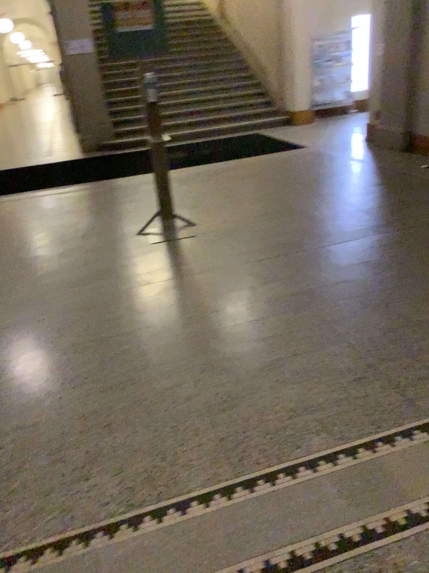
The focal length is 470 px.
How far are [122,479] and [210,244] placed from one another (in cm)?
235

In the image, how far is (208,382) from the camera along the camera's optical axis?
222cm

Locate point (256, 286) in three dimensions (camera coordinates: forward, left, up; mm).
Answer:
(3051, -280, -40)

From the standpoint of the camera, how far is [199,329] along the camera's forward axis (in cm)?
265

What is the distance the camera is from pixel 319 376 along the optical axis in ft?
7.14

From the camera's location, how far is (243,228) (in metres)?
4.09

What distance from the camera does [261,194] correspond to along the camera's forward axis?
4961 millimetres

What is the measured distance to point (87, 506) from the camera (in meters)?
1.63

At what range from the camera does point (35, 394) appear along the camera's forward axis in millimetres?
2258

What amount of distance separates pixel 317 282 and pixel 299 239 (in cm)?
78

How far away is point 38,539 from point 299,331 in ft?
5.05

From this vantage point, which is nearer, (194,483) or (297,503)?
(297,503)

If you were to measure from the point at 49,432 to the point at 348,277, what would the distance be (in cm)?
199

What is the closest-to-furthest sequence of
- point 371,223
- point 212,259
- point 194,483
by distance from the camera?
point 194,483 < point 212,259 < point 371,223

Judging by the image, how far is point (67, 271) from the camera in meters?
3.62

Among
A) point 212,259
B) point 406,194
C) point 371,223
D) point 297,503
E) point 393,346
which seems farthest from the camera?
point 406,194

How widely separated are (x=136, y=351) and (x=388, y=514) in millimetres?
1445

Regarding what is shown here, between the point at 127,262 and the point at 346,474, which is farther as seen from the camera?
the point at 127,262

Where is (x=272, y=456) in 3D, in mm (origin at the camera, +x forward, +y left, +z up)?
(1756, -219, -654)

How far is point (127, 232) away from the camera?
14.1 ft

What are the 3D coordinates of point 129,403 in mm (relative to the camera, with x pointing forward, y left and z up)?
(2129, 378, -551)

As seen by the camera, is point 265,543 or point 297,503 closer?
point 265,543

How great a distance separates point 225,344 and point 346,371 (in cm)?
63
